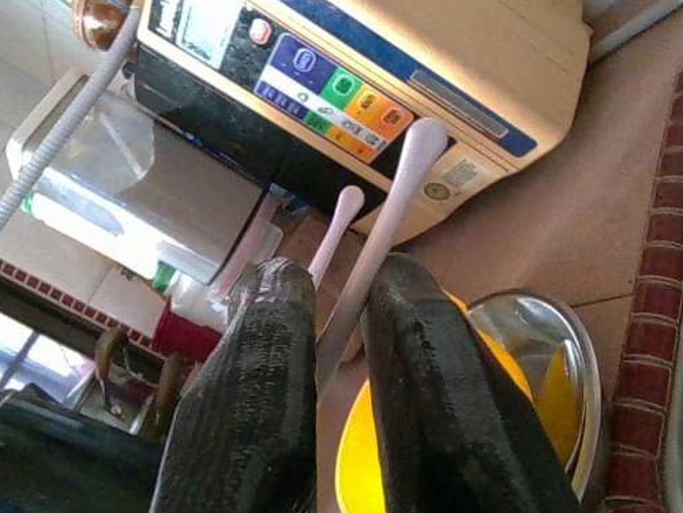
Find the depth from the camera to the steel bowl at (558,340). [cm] About 24 centimeters
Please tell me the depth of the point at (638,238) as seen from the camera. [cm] About 27 centimeters
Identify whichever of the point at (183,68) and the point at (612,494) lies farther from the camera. The point at (183,68)
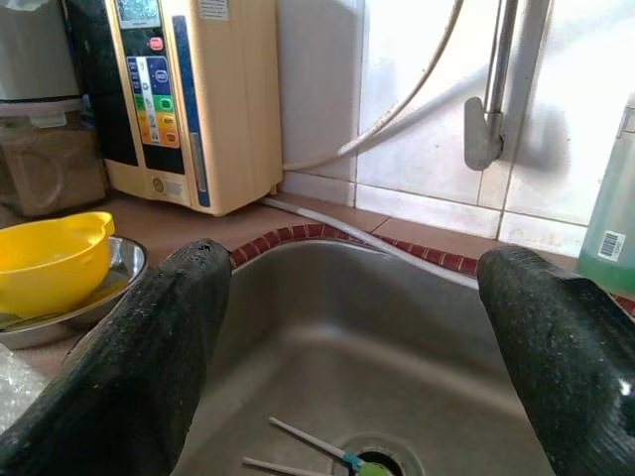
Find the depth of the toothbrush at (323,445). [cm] About 40 centimeters
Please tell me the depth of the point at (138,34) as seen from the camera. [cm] About 43 centimeters
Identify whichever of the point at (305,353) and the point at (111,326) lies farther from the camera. The point at (305,353)
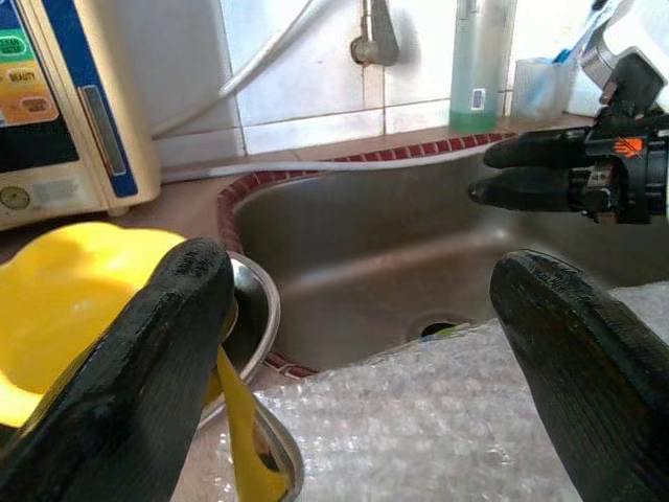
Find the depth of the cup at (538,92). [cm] About 55 centimeters
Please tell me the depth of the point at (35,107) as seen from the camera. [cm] About 30 centimeters
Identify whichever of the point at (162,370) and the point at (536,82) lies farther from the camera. The point at (536,82)
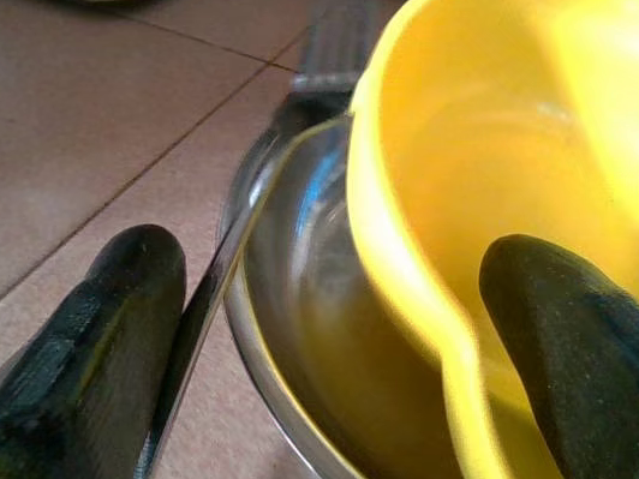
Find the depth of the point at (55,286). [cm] About 14 centimeters
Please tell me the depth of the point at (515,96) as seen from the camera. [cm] About 14 centimeters
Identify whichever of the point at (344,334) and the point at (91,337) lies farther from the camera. The point at (344,334)
